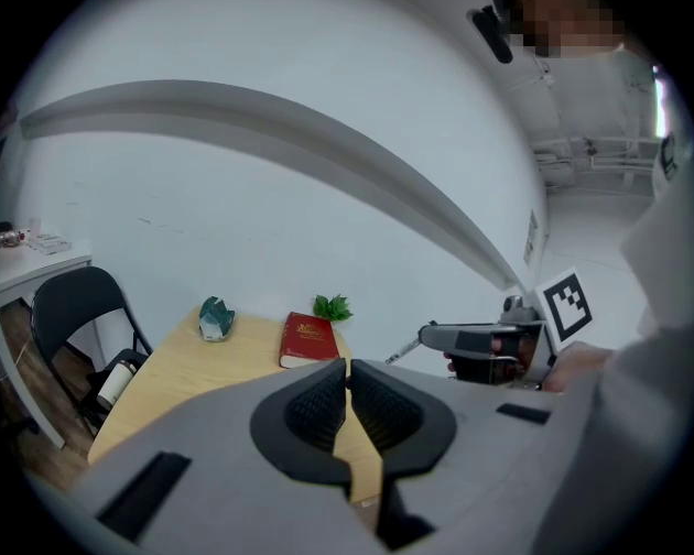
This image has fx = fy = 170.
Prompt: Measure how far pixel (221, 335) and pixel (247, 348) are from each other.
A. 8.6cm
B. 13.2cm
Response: A.

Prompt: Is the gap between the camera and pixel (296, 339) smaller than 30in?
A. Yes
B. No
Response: A.

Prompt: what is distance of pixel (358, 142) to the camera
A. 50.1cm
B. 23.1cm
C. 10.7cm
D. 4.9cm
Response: A.

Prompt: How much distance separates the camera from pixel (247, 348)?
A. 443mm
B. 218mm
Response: A.

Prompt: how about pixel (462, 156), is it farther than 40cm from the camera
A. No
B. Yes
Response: B.

